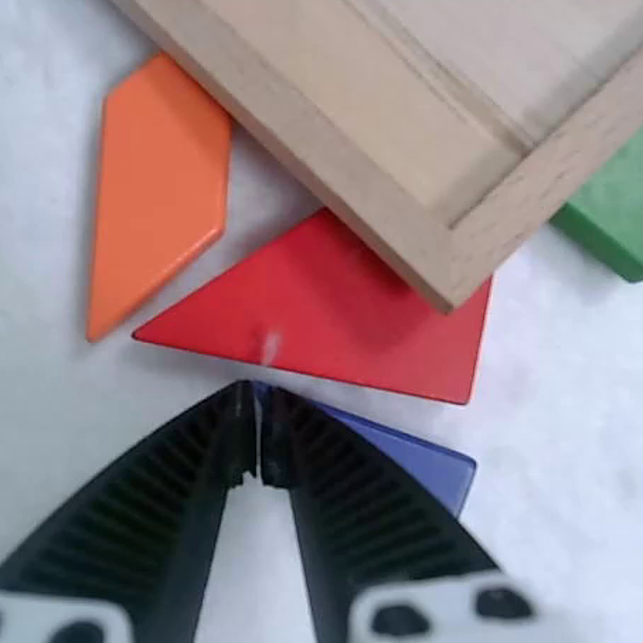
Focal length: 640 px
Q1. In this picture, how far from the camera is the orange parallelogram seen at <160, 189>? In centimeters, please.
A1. 13.7 cm

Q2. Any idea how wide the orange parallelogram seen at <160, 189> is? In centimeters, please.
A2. 2.7 cm

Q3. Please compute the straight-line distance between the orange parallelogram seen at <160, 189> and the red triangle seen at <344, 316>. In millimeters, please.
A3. 48 mm

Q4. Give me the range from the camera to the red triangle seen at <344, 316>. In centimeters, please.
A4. 13.7 cm

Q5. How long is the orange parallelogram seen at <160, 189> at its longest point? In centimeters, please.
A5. 5.1 cm

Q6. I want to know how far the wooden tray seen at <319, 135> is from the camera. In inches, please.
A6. 5.1 in

